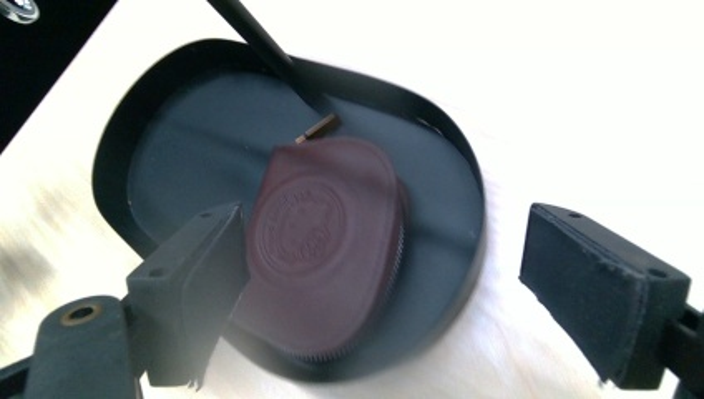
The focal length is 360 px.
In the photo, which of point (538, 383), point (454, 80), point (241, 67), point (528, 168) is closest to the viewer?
point (538, 383)

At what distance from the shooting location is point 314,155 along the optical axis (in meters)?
0.191

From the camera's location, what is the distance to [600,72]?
178 millimetres

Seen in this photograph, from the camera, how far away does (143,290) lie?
64 millimetres

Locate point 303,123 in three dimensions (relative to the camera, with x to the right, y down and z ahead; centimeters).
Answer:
(-3.2, -5.0, 24.0)

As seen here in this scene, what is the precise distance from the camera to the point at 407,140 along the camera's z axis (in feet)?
0.667

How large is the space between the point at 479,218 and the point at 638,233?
63 mm

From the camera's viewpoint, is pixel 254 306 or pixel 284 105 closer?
pixel 254 306

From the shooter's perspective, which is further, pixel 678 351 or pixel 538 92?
pixel 538 92

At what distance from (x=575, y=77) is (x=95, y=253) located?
34.0 centimetres

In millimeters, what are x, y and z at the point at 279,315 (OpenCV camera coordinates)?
(-34, 55, 170)

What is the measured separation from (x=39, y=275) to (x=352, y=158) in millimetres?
290

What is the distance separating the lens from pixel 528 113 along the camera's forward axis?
0.184 meters

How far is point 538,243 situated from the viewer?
9.2cm

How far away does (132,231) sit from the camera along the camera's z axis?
0.252 metres

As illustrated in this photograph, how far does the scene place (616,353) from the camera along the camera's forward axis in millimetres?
69

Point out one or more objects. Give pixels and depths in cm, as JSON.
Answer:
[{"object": "maroon pouch", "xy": [324, 250], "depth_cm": 17.2}]

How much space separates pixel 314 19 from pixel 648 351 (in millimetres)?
282
